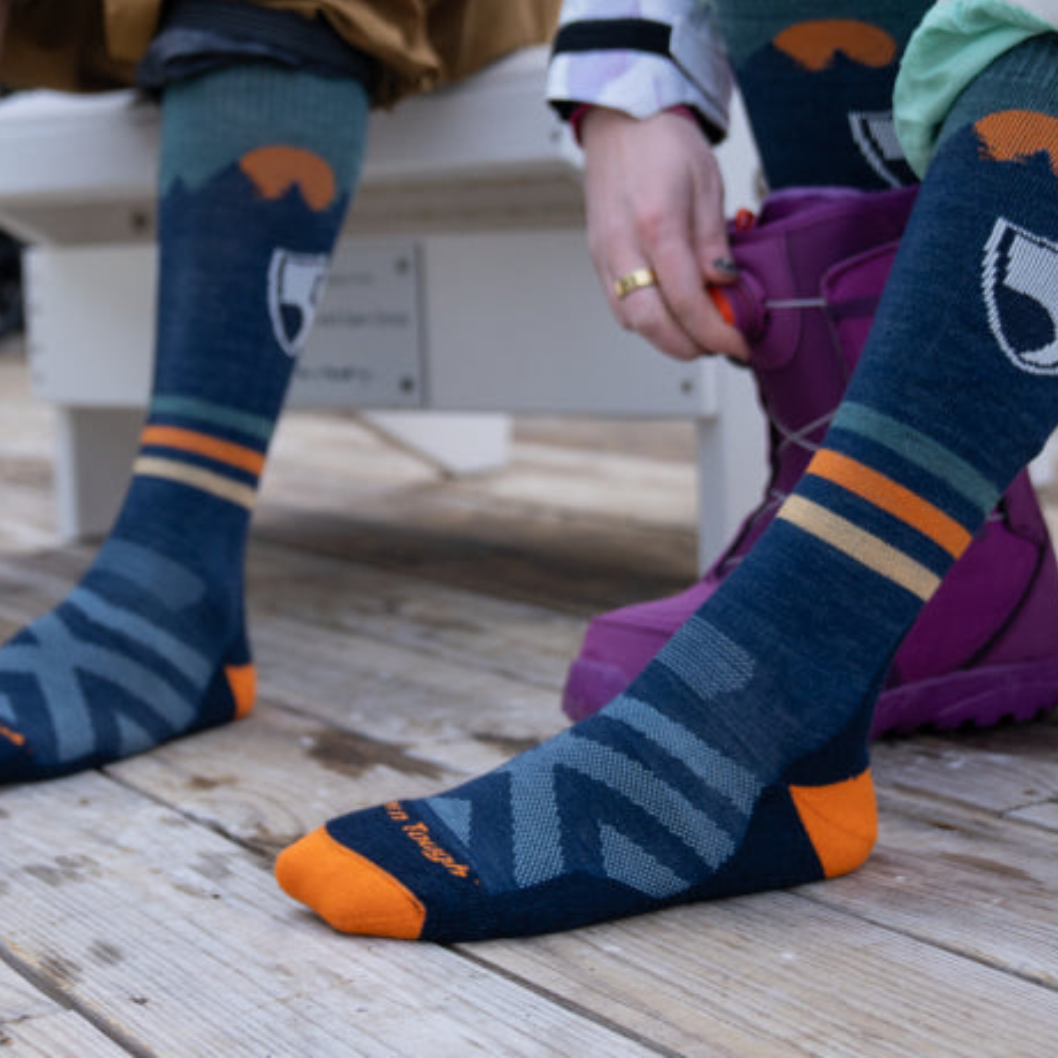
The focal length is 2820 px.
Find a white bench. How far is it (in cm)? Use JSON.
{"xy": [389, 311], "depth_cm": 183.9}
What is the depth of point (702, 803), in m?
1.107
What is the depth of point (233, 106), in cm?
139.5
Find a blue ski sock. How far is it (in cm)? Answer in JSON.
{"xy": [836, 548], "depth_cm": 108.7}
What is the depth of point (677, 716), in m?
1.114
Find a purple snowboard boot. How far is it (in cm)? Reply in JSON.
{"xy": [801, 394], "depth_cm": 130.4}
